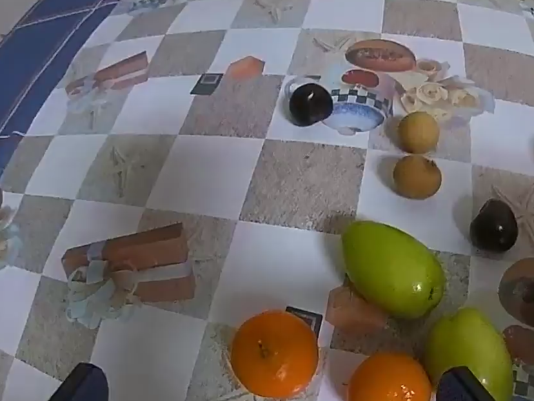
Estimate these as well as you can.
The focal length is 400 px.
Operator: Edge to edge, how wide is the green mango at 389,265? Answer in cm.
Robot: Approximately 3.5 centimeters.
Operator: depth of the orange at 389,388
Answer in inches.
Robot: The depth is 5.8 inches.
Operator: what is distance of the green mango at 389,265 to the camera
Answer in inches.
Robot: 6.7 inches from the camera.
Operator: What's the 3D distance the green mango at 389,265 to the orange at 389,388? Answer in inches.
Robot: Roughly 2.1 inches in a straight line.
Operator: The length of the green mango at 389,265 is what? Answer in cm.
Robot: 5.4 centimeters or so.
